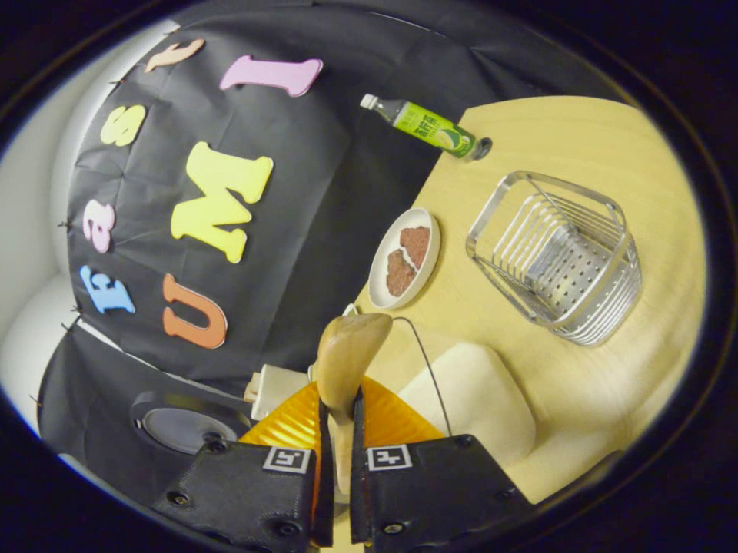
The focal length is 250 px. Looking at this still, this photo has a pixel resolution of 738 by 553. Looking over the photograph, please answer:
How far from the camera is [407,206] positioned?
2.106 ft

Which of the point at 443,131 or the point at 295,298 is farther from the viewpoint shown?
the point at 295,298

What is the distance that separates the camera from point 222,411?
0.290m

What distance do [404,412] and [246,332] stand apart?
2.709ft

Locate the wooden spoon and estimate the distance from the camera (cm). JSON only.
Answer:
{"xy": [347, 357], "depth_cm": 10.2}

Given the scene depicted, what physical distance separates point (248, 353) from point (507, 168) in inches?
38.79

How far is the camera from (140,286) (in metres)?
0.633

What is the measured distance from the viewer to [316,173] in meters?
0.577

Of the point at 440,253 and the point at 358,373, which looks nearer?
the point at 358,373

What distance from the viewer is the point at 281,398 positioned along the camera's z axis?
537 millimetres

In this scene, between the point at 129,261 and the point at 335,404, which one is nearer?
the point at 335,404

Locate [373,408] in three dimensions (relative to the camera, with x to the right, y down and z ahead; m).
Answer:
(0.004, 0.069, 0.099)

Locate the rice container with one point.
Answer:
[465, 399]

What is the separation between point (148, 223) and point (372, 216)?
2.436ft

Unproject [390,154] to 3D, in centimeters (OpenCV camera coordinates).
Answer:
(6.4, -35.9, 56.8)

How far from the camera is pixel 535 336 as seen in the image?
0.190 m

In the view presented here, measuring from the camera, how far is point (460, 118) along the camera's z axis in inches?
20.02

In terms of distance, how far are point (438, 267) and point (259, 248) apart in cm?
51.8

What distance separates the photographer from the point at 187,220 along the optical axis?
1.942 ft
